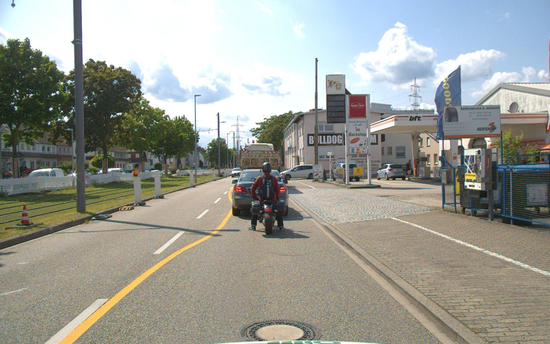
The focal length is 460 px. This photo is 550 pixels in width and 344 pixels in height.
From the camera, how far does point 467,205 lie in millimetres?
13304

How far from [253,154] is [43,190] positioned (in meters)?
15.5

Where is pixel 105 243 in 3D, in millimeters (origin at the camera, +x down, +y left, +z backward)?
(1515, 3719, -9887)

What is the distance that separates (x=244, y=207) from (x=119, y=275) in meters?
7.71

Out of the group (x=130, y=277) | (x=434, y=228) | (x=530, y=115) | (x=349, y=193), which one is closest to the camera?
(x=130, y=277)

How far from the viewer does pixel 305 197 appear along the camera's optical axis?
76.9 ft

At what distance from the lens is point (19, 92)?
30.6 meters

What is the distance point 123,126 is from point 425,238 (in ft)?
182

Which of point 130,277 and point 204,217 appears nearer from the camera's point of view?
point 130,277

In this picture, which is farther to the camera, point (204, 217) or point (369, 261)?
point (204, 217)

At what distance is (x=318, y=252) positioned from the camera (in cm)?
856

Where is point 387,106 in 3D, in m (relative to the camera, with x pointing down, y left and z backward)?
(-10.30, -18.60, -79.65)

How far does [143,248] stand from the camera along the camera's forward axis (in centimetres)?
907

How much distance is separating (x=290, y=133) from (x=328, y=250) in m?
66.2

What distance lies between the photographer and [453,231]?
33.8ft

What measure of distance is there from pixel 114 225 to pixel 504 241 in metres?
10.2

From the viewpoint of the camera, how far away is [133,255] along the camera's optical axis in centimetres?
832

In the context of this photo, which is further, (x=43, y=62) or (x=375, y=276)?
(x=43, y=62)

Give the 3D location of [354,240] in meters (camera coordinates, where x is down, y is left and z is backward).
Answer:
(1.41, -1.55, -9.57)

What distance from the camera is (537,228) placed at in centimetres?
1072

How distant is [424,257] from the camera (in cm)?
765

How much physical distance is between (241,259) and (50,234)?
6754 millimetres

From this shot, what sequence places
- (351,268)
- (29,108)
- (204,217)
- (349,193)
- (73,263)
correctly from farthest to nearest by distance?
(29,108)
(349,193)
(204,217)
(73,263)
(351,268)
